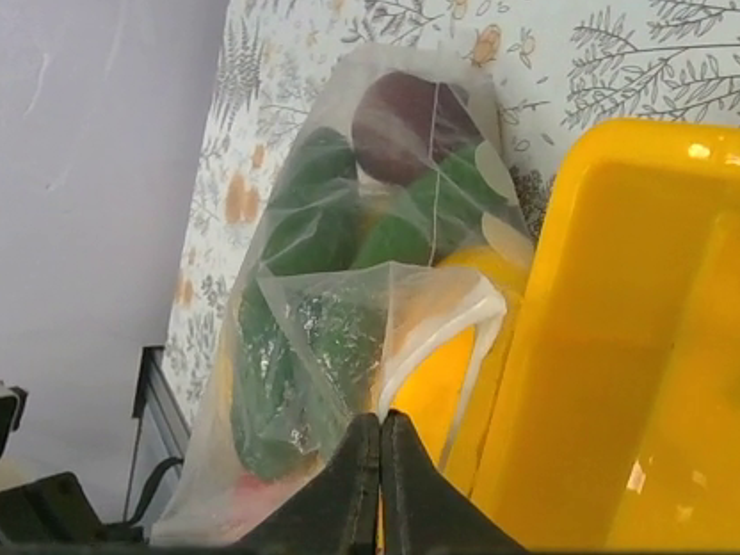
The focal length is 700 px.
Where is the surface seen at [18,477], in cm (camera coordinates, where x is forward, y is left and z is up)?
(35.7, 18.2, -10.4)

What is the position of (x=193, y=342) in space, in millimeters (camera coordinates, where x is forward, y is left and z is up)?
(676, 170, -63)

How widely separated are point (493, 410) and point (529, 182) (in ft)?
0.410

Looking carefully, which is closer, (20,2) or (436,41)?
(436,41)

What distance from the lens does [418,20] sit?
0.388m

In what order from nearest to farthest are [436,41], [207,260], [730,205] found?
[730,205], [436,41], [207,260]

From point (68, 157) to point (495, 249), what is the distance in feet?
1.853

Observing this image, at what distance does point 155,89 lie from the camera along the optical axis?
69.7 centimetres

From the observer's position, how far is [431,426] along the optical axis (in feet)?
0.664

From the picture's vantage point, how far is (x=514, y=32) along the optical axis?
0.321 metres

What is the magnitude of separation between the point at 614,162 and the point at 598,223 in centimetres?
2.2

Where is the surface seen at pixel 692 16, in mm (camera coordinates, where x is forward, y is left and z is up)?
(242, -110, 89)

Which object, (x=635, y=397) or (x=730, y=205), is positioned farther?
(x=635, y=397)

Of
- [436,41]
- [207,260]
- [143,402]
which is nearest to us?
[436,41]

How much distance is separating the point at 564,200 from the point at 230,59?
515mm

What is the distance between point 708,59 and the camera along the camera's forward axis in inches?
9.25

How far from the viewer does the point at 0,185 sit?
0.668m

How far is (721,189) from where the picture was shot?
0.541ft

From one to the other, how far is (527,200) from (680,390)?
109 mm

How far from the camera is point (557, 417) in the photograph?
21.8 cm

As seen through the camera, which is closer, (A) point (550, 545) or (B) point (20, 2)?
(A) point (550, 545)

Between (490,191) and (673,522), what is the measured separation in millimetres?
133

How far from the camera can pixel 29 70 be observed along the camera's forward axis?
64.4 centimetres
